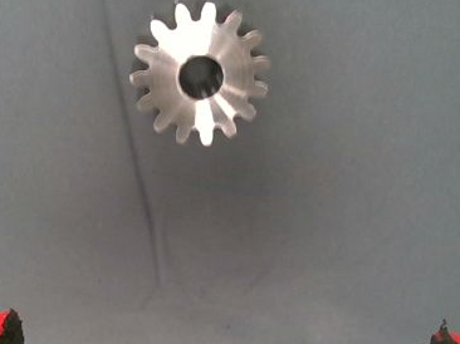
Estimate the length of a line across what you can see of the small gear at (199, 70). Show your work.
Real span ≈ 5.1 cm
Edge pixels: (194, 130), (206, 2)
Span in pixels = √((206 − 194)² + (130 − 2)²) = 129 px
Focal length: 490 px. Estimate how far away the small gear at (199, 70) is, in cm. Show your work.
Depth = focal length × real span ÷ span in pixels = 490 × 5.1 ÷ 129 = 19.4 cm
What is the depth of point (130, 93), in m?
0.211
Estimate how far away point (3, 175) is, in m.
0.226
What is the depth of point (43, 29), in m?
0.197
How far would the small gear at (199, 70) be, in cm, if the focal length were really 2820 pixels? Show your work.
Depth = focal length × real span ÷ span in pixels = 2820 × 5.1 ÷ 129 = 111.5 cm
